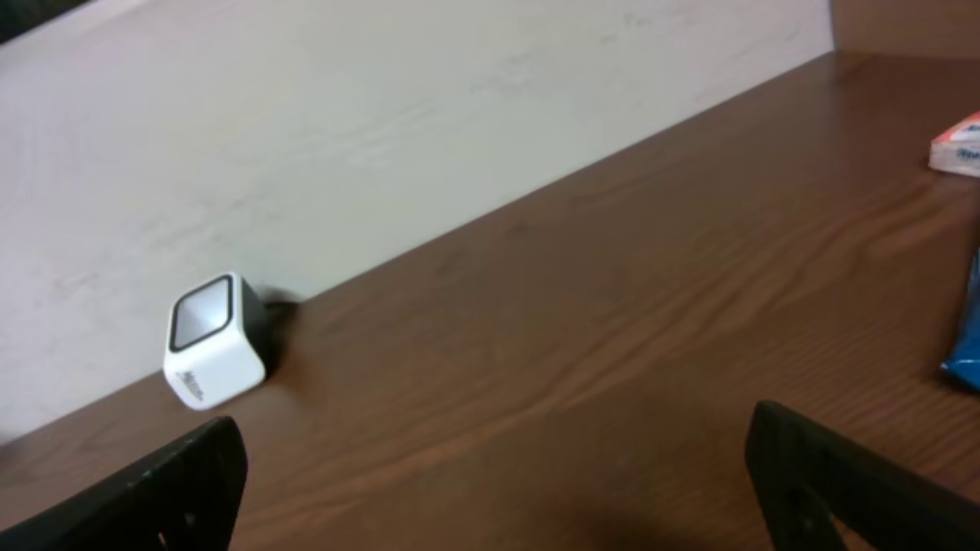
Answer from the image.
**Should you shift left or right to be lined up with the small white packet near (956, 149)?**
Right

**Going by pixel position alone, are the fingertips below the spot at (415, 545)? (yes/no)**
No

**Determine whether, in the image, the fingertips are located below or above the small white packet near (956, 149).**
Below

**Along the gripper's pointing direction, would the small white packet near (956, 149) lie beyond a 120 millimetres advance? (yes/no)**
Yes

